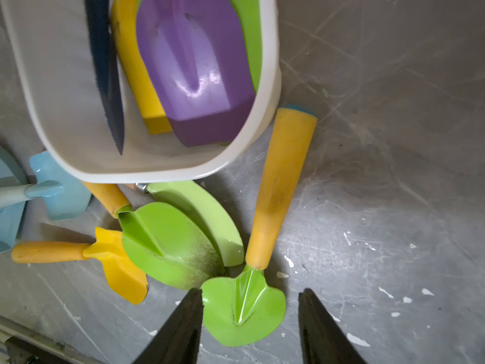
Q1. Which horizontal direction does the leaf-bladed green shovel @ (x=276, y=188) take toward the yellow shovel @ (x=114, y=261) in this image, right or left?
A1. left

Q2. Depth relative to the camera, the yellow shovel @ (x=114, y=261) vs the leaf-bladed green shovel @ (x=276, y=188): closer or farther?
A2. farther

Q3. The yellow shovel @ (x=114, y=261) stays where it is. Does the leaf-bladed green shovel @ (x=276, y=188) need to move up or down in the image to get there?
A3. down

